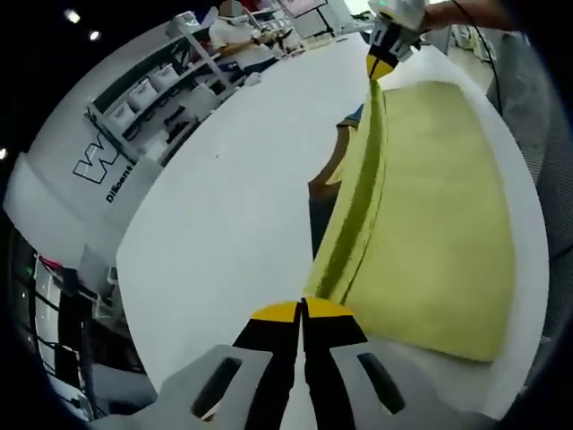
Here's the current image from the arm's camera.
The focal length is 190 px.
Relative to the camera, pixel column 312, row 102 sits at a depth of 14.1 in.
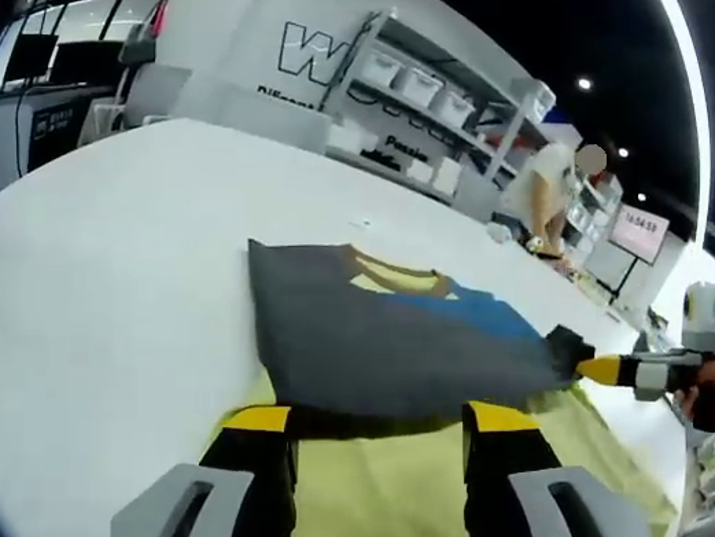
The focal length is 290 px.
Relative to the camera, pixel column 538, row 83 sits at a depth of 79.8 in.
